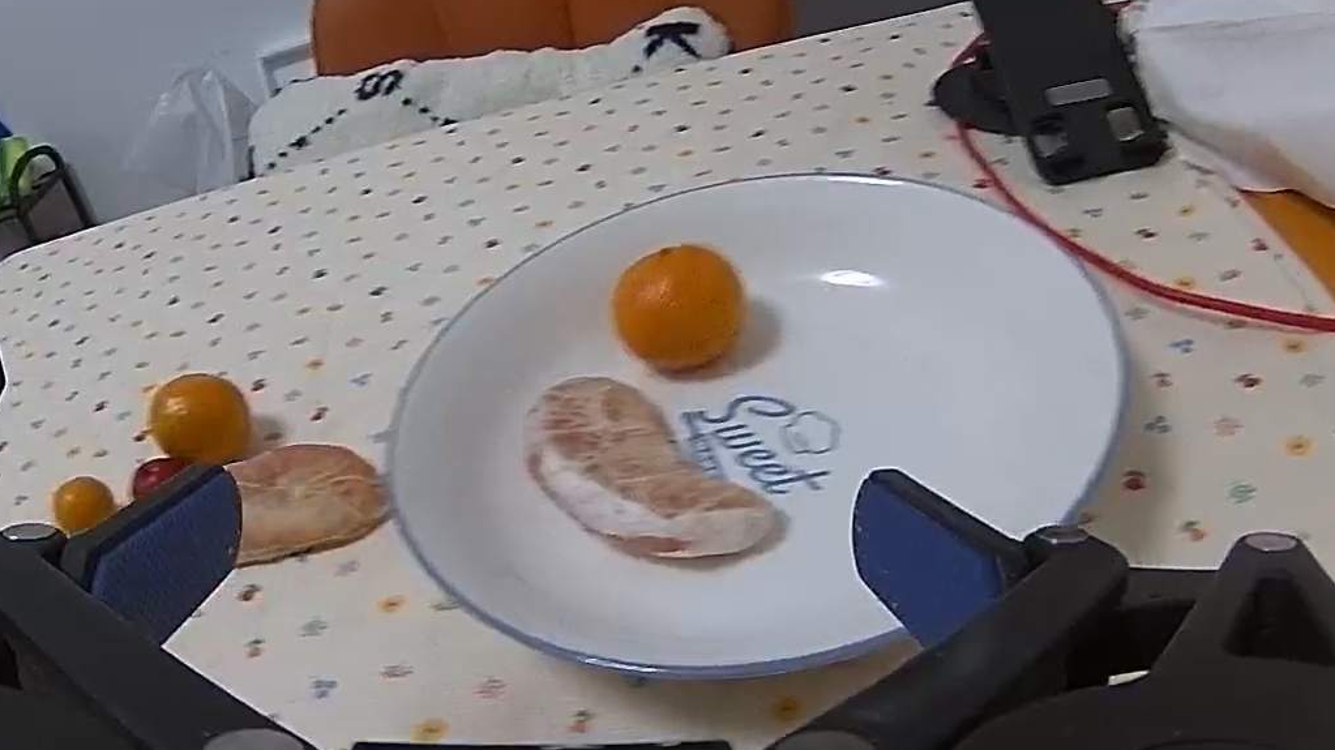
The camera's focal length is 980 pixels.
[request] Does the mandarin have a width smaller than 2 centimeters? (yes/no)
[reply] no
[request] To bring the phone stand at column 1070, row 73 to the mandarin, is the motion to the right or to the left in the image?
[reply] left
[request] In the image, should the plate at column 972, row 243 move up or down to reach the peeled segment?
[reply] down
